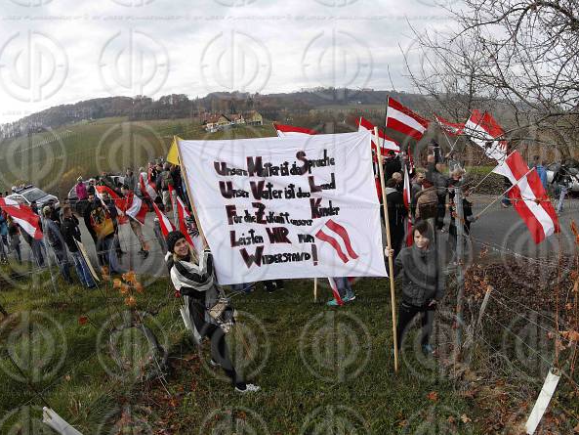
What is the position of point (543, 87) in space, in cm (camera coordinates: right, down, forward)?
(312, -159, 553)

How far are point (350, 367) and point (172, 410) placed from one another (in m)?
2.11

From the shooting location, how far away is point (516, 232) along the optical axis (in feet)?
38.1

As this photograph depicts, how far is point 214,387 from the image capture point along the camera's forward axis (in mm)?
5222

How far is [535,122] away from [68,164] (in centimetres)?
3268

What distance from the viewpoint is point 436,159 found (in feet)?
32.0

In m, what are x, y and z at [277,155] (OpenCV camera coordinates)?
(-0.14, -0.73, 5.28)

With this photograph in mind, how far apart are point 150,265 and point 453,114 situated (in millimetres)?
8716

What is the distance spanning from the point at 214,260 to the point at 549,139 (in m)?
4.59

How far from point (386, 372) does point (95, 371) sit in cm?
357

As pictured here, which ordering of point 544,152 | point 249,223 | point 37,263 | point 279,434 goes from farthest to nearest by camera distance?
point 37,263 → point 544,152 → point 249,223 → point 279,434

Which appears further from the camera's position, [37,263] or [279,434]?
[37,263]

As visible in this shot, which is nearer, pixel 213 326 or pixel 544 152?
pixel 213 326

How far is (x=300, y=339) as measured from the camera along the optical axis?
20.2 ft

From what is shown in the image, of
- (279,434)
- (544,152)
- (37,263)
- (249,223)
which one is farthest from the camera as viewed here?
(37,263)

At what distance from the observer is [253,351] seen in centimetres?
587

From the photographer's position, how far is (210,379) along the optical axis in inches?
212

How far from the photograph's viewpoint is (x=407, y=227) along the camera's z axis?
885 centimetres

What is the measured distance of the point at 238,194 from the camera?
207 inches

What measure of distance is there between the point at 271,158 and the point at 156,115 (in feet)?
143

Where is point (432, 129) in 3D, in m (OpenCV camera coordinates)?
(4.42, -2.72, 13.93)

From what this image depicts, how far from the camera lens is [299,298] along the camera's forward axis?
7.56 metres

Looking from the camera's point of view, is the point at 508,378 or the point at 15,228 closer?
the point at 508,378
